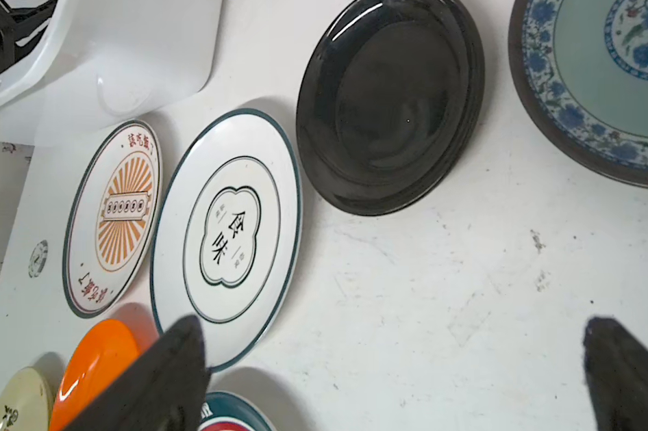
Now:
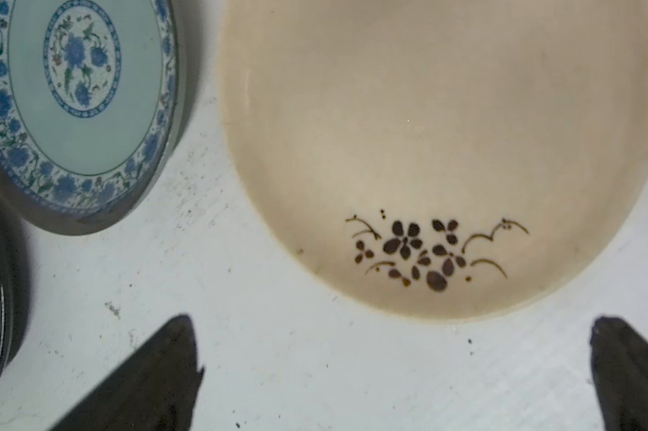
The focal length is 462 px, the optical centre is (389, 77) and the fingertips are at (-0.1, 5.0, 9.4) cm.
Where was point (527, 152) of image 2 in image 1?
out of view
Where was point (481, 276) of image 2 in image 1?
out of view
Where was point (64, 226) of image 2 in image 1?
[557, 145]
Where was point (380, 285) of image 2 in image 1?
out of view
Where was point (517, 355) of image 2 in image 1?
out of view
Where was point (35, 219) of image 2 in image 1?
[531, 119]
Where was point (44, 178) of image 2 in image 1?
[552, 95]
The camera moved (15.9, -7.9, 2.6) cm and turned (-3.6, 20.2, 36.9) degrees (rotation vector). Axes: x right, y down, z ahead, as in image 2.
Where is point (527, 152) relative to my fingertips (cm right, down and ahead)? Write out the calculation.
In image 1: out of view, so can't triangulate
Estimated depth ≈ 15.4 cm
Right of the camera ≈ 4.6 cm
Down from the camera ≈ 2.3 cm
Offset = (right, down, depth) - fingertips = (4.6, 2.3, 15.4) - (-0.1, 5.0, 9.4) = (4.7, -2.7, 6.0) cm
Between the fingers? no
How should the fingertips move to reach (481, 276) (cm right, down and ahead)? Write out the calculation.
In image 1: out of view, so can't triangulate
Estimated depth ≈ 15.2 cm
Right of the camera ≈ 3.0 cm
Down from the camera ≈ 6.1 cm
Offset = (right, down, depth) - fingertips = (3.0, 6.1, 15.2) - (-0.1, 5.0, 9.4) = (3.1, 1.1, 5.8) cm
Between the fingers? no
